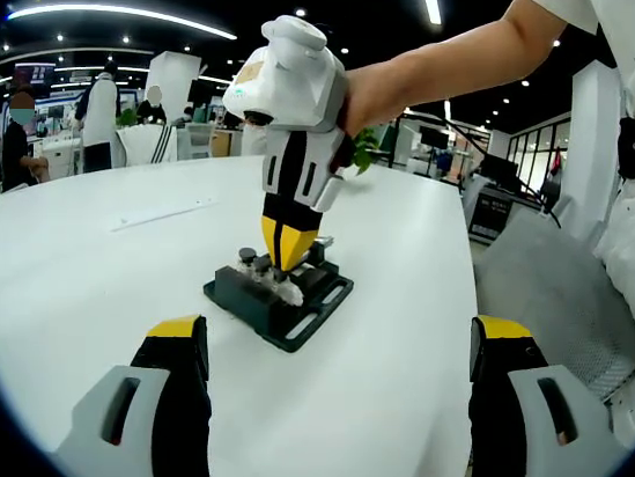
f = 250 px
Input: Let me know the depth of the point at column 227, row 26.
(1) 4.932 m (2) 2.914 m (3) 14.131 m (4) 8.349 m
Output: 2
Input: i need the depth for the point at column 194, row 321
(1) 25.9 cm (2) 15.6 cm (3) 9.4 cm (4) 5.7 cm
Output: 3
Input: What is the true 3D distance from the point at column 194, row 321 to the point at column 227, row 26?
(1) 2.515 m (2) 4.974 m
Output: 2
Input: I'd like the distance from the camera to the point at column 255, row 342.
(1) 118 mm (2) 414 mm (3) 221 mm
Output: 3
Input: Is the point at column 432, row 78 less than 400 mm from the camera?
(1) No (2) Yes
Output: 2
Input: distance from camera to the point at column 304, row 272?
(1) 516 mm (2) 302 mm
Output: 2
